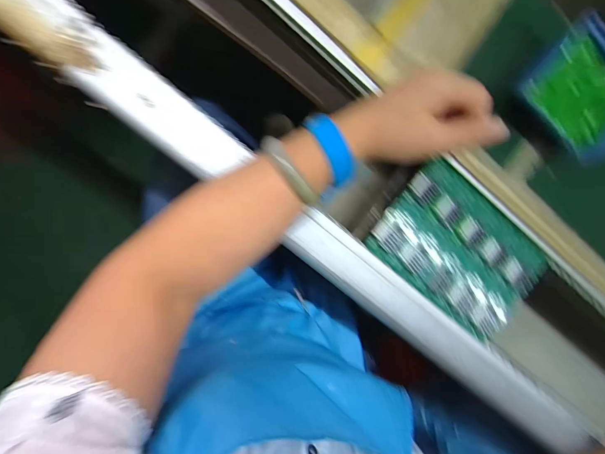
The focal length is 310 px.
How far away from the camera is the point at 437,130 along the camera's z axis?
0.817 ft

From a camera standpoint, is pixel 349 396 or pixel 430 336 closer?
pixel 349 396

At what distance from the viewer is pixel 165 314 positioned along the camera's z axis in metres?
0.232

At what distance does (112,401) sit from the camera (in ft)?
0.593

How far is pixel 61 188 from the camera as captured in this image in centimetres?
115.3

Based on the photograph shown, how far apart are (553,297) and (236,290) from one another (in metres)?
0.452

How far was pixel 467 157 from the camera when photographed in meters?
0.337

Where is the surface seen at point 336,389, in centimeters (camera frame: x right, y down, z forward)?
(3.0, 14.5, 27.5)

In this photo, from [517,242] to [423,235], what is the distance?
0.367 feet

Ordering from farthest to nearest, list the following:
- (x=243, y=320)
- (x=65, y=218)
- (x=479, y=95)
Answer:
(x=65, y=218), (x=243, y=320), (x=479, y=95)

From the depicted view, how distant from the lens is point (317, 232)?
0.315m

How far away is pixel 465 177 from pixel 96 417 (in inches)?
14.71

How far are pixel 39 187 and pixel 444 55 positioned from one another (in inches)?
54.09

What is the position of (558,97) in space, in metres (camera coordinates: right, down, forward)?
(0.266, -0.134, 0.331)

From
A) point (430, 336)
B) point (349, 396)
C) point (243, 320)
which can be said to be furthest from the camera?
point (243, 320)

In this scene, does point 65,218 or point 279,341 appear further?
point 65,218

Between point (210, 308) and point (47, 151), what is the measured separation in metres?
1.087

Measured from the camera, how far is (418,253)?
0.341m

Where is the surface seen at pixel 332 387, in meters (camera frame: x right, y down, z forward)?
(0.027, 0.144, 0.276)

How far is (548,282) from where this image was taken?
16.07 inches

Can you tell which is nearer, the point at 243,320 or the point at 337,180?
the point at 337,180

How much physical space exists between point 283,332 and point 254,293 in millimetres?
88

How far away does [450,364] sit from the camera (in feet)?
1.113
